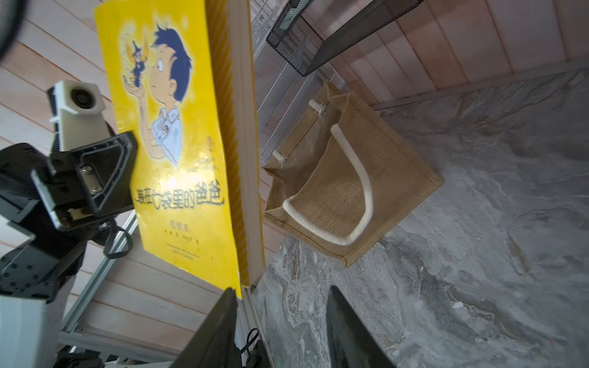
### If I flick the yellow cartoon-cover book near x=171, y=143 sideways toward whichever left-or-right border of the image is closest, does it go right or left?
left

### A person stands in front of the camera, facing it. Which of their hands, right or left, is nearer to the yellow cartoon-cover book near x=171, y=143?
right

